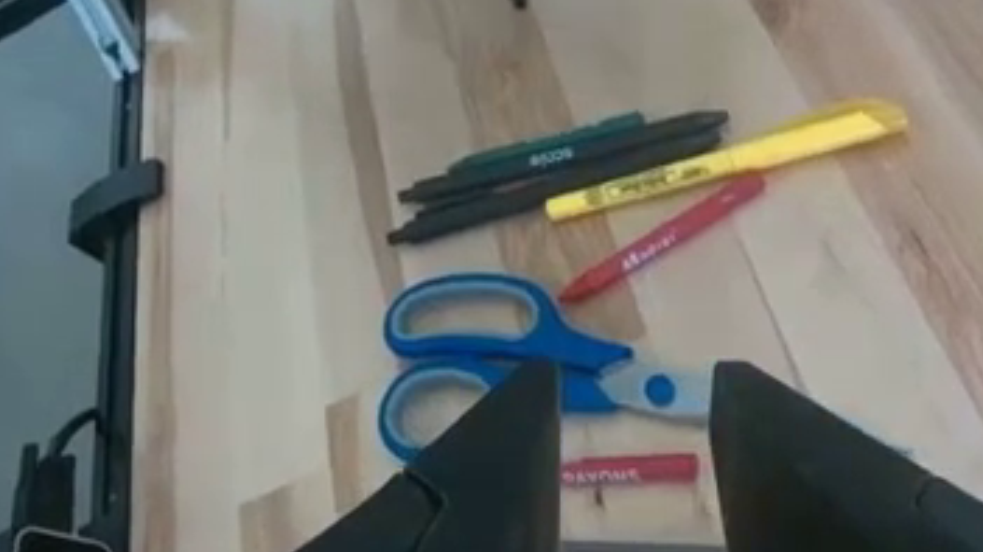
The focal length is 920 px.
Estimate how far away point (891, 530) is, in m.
0.066
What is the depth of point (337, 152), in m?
0.439
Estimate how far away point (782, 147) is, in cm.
33.5
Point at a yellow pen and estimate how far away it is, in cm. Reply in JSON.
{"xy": [858, 121], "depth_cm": 32.7}
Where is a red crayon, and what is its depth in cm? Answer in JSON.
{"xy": [695, 219], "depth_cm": 34.0}
